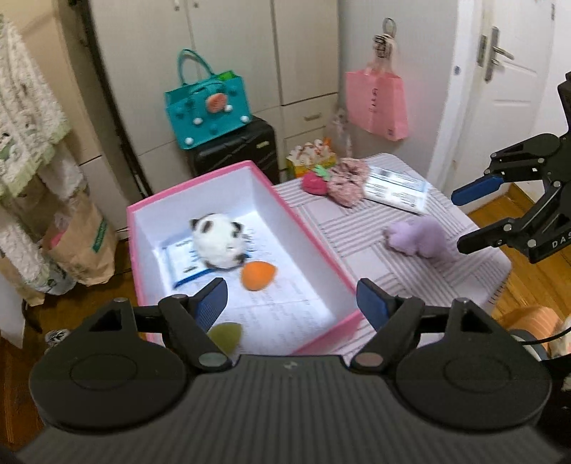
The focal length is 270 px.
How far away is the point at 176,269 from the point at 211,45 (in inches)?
35.67

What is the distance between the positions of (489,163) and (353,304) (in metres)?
1.30

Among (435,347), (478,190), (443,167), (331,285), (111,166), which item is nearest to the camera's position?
(435,347)

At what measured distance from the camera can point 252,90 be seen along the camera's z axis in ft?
3.53

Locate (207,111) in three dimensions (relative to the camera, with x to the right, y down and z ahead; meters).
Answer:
(-0.289, -0.388, 0.867)

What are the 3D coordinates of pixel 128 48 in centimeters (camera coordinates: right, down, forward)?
(-58.7, -63.1, 69.2)

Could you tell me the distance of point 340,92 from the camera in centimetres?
128.3

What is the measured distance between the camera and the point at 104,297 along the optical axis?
107.5 centimetres

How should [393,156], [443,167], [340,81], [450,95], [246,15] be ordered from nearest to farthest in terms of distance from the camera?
[393,156] < [450,95] < [246,15] < [443,167] < [340,81]

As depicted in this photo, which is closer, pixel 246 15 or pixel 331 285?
pixel 331 285

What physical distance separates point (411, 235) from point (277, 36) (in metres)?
1.02

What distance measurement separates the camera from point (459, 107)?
0.77 metres

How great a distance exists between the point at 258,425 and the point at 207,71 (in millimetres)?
1134

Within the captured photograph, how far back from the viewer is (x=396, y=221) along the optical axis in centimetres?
45.6

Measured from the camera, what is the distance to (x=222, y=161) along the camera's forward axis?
97.2 cm

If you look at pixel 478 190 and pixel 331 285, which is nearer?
pixel 478 190

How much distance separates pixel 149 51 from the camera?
0.75 m

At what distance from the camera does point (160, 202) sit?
370 millimetres

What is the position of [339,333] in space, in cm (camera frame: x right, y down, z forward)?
(5.0, 11.2, 24.5)

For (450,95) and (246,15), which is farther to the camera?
(246,15)

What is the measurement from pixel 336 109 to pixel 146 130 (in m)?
0.98

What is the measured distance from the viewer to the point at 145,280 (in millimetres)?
290

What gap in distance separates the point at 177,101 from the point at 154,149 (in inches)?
12.07
